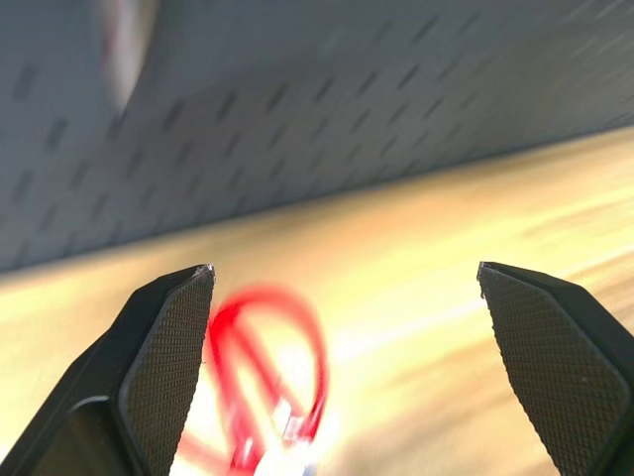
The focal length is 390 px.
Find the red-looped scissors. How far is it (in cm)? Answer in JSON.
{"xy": [300, 426], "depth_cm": 19.3}
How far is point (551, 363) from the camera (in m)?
0.074
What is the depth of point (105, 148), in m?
0.179
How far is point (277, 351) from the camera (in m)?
0.214
